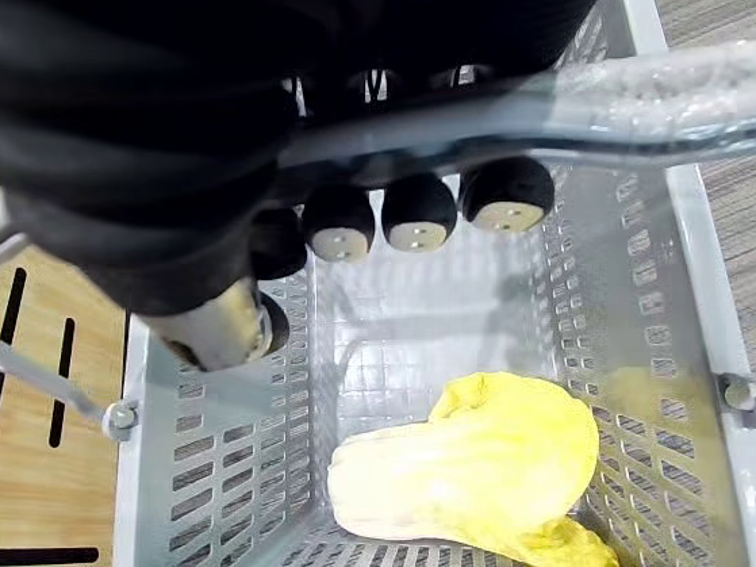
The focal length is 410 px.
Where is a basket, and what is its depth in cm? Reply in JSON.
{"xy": [574, 279], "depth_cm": 26.0}
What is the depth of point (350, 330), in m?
0.371
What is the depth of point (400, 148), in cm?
7.8
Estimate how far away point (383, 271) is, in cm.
37.8
